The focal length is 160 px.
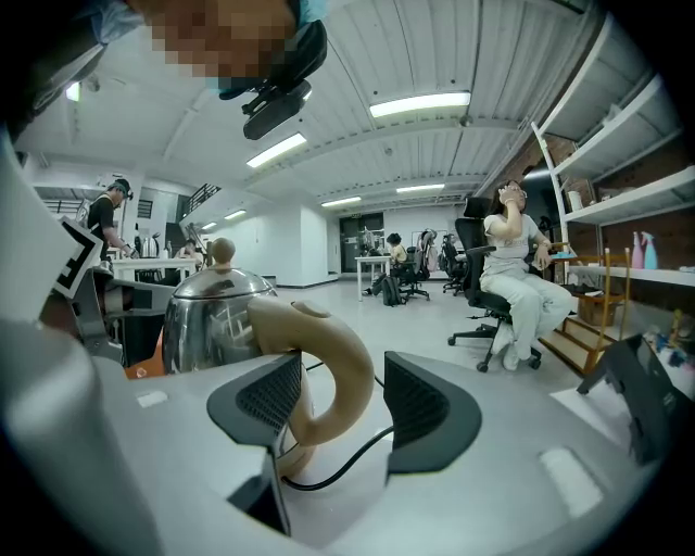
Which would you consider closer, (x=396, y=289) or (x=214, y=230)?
(x=396, y=289)

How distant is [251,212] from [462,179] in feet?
21.00

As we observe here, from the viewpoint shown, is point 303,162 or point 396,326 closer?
point 396,326

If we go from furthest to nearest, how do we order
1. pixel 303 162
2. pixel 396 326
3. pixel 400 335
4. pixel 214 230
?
pixel 214 230 → pixel 303 162 → pixel 396 326 → pixel 400 335

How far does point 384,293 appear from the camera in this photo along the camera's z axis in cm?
243.9

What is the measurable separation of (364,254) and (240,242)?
184.17 inches

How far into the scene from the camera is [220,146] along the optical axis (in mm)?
2064

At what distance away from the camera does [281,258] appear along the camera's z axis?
4.61 meters

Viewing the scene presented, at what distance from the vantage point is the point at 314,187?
14.051 ft

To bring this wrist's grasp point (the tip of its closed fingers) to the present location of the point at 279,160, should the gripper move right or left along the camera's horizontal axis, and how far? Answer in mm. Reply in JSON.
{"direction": "left", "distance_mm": 1343}

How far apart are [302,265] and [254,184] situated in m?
2.39

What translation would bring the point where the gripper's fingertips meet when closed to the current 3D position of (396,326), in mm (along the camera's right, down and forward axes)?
(541, 491, 1500)

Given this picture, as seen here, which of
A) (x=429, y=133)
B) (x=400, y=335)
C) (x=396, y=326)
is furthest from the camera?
(x=429, y=133)

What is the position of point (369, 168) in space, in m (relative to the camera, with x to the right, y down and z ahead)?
(0.577, -2.444, 3.436)

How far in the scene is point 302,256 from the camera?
14.446 ft

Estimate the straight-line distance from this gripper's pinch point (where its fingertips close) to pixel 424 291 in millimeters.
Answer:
3062

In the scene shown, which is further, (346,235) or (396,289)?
(346,235)

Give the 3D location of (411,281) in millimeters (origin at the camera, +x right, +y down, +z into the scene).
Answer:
(1189, 148, 2838)

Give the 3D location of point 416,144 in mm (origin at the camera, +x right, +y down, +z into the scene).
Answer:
(1350, -2433, 2494)

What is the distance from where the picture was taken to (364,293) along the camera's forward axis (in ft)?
10.72

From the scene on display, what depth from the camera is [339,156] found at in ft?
9.70

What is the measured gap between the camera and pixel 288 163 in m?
2.84

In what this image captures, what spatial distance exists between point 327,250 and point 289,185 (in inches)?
97.78

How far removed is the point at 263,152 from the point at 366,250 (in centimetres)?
238.5

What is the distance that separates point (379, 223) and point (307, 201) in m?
2.36

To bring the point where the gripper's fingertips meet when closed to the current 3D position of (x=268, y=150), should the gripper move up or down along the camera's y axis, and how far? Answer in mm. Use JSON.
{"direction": "up", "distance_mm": 1946}

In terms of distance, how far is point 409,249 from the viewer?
176.16 inches
